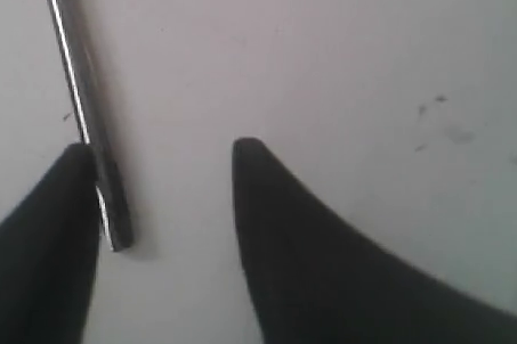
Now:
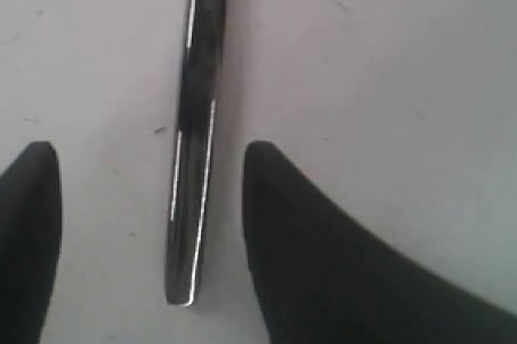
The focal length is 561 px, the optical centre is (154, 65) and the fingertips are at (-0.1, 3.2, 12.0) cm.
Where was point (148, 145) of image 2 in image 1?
[60, 130]
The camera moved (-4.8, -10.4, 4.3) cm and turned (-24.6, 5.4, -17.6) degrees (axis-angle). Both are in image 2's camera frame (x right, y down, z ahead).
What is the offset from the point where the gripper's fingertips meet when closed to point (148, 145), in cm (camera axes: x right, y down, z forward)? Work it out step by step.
Same point in image 1: (60, 130)
Lens distortion: small
With the camera's turn undone = (60, 130) rotated by (24.6, -5.4, 17.6) degrees = (20, -159)
Shift in y = -159 - 145 = -304 px
Pixels from centre = -159 - 65 = -224 px
Depth = (focal length × move down - pixels from centre × move ahead) / shift = (561 × (-10.4) - (-224) × 4.3) / (-304) = (-5834.4 - (-963.2)) / (-304) = -4871.2 / (-304) = 16.0 cm
Right of the camera = (x - centre x) × depth / focal length = (148 - 154) × 16.0 / 561 = -0.2 cm
Down from the camera = (y - centre y) × depth / focal length = (145 - 65) × 16.0 / 561 = 2.3 cm
From the fingertips = (right, down, depth) - fingertips = (-0.2, 2.3, 16.0) - (-0.1, 3.2, 12.0) = (-0.1, -0.9, 4.0) cm
Between the fingers? no
